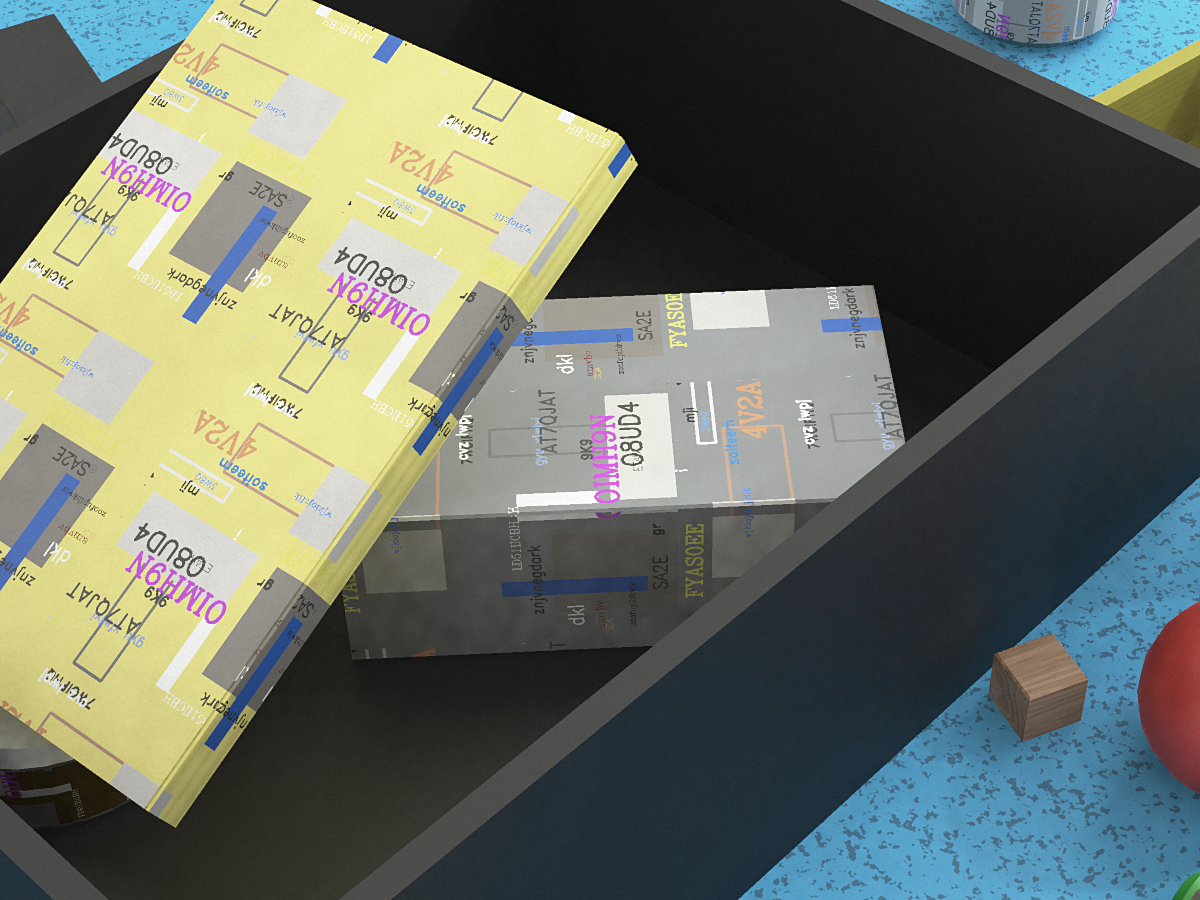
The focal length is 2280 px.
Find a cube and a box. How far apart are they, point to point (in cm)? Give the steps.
Cube: at (1037, 687), depth ≈ 66.3 cm
Box: at (628, 470), depth ≈ 67.1 cm
Gap in the image plane ≈ 13.5 cm
Depth gap = 67.1 - 66.3 = 0.8 cm
Straight-line distance = sqrt(gap in the image plane^2 + depth gap^2) = sqrt(13.5^2 + 0.8^2) = 13.5 cm
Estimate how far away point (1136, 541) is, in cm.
73.3
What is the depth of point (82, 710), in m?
0.60
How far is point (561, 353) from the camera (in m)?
0.71
